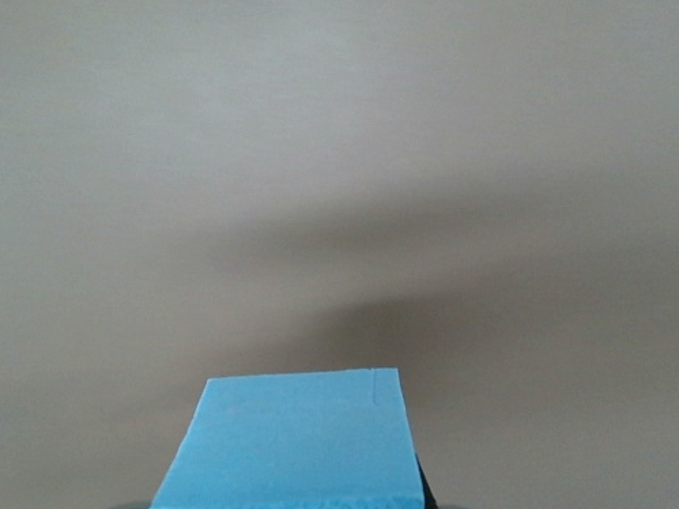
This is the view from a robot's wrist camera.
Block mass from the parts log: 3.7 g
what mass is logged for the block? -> The block's logged mass is 3.7 g.
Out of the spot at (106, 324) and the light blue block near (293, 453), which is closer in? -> the light blue block near (293, 453)
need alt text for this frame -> A light blue block at the bottom of the view against a blurry, plain grey-brown surface.
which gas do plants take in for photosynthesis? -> Carbon dioxide
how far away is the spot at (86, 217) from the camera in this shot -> about 296 millimetres
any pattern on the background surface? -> No, it's plain greyish with just some soft, blurry shadows.
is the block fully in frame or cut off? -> It's cut off by the bottom edge of the photo.
